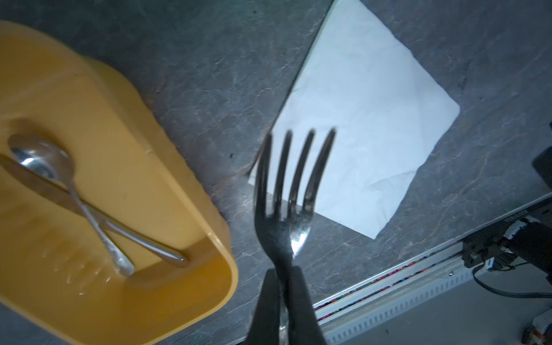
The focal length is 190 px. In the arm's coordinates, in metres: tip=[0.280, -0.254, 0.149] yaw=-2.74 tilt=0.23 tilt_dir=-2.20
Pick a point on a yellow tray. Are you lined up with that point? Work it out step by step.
Yellow tray: pixel (67, 98)
Spot straight below the gripper: (253, 175)
Gap right in the picture ≈ -0.152 m
Gap up in the picture ≈ 0.077 m
Picture right, in the arm's axes = (cos(yaw), sin(yaw)) = (cos(-2.74), sin(-2.74)) = (-0.920, -0.391)
Picture up, in the arm's axes = (-sin(yaw), cos(yaw)) = (0.391, -0.920)
Move = gap right × picture right + gap up × picture up = -0.152 × (-0.920, -0.391) + 0.077 × (0.391, -0.920) = (0.170, -0.011) m
Target = tip + move = (0.280, -0.254) + (0.170, -0.011) = (0.450, -0.265) m
Distance to move = √(0.170² + (-0.011)²) = 0.170 m
Lined up (within 0.02 m)? 0.170 ≥ 0.02, so no
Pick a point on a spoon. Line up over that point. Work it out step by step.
Spoon: pixel (54, 167)
Spot straight below the gripper: (253, 175)
Gap right in the picture ≈ -0.175 m
Gap up in the picture ≈ 0.023 m
Picture right, in the arm's axes = (cos(yaw), sin(yaw)) = (cos(-2.74), sin(-2.74)) = (-0.920, -0.391)
Picture up, in the arm's axes = (-sin(yaw), cos(yaw)) = (0.391, -0.920)
Move = gap right × picture right + gap up × picture up = -0.175 × (-0.920, -0.391) + 0.023 × (0.391, -0.920) = (0.170, 0.047) m
Target = tip + move = (0.280, -0.254) + (0.170, 0.047) = (0.450, -0.207) m
Distance to move = √(0.170² + 0.047²) = 0.176 m
Already lined up (within 0.02 m)? 0.176 ≥ 0.02, so no
